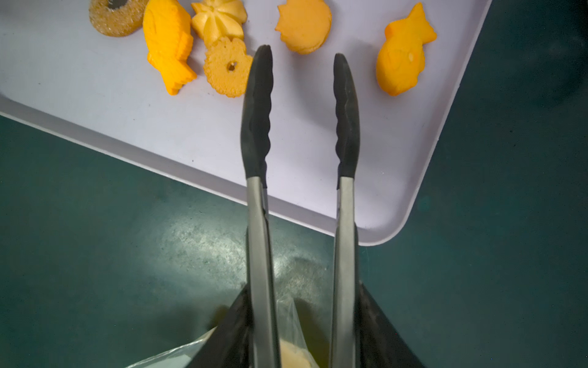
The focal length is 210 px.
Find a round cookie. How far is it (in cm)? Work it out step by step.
Location: (303, 25)
Edges: (275, 27), (330, 27)
Size in the image = 330 - 275 = 55 px
Physical size ≈ 4.3 cm
Distance from the camera = focal length · physical size / size in the image = 210 · 4.3 / 55 = 16.4 cm
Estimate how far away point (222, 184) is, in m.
0.180
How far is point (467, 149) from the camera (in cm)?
17.9
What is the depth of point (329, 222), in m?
0.183
